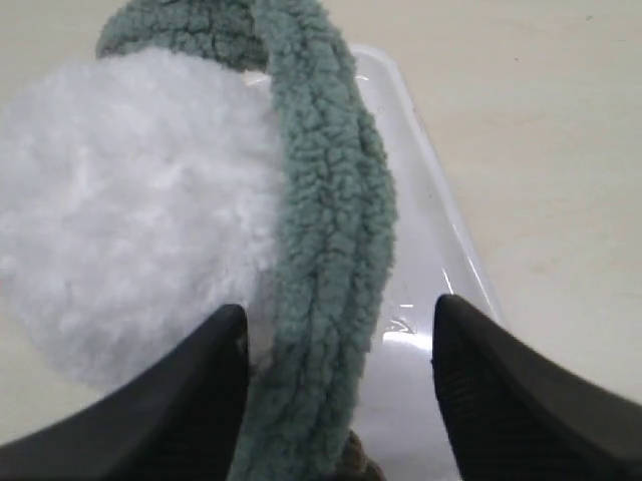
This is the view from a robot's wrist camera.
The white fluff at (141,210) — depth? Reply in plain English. Estimated at 120 millimetres.
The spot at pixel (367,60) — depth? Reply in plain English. Estimated at 324 millimetres.
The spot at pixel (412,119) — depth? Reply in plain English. Estimated at 309 millimetres.
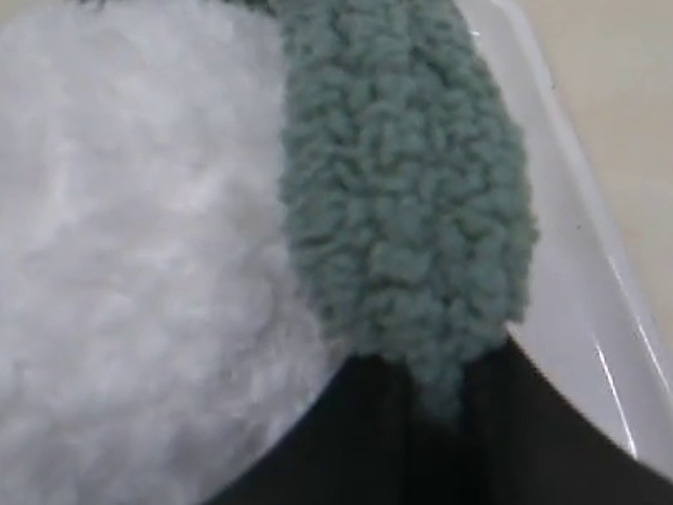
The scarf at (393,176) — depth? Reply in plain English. Estimated at 111 millimetres.
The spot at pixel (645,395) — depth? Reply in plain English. Estimated at 279 millimetres.
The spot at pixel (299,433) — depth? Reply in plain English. Estimated at 84 millimetres.
